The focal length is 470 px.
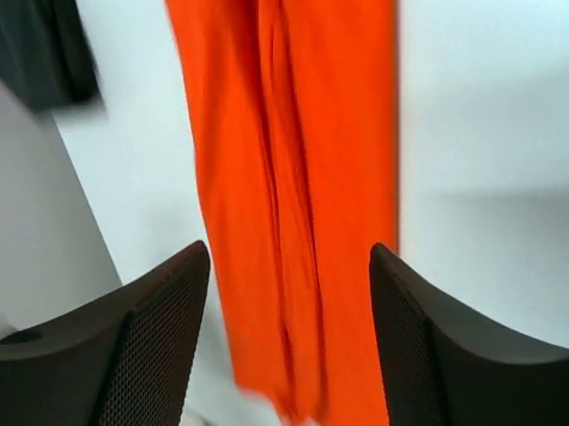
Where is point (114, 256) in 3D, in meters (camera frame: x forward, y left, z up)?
(0.714, 0.253, -0.065)

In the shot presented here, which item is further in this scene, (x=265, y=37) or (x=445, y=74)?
(x=265, y=37)

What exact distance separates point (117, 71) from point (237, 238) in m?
0.222

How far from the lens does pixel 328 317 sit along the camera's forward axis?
364 mm

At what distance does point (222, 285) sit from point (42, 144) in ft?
1.527

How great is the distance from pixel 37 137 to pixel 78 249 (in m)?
0.195

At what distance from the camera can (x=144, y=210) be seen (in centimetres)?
56.5

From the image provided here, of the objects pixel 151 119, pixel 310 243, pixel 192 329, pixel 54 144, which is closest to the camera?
pixel 192 329

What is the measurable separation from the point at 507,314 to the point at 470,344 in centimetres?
20.5

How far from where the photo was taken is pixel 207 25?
32.8 cm

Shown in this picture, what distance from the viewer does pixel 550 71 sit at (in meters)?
0.189

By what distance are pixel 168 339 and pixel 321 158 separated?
0.205m

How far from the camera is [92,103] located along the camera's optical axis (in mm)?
543

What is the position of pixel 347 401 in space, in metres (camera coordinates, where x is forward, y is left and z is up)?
(0.391, -0.053, -0.157)

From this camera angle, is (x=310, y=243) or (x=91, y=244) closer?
(x=310, y=243)

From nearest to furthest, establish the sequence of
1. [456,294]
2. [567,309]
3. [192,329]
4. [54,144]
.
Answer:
[192,329], [567,309], [456,294], [54,144]

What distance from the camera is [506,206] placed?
0.228m

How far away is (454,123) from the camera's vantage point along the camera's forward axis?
23.2 cm

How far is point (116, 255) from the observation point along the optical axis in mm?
704

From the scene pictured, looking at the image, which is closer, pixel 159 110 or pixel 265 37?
pixel 265 37

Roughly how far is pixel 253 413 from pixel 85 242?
1.449 feet

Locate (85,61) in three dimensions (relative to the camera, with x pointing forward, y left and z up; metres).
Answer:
(0.506, 0.213, 0.163)

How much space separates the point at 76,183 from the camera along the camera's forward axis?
2.614 feet
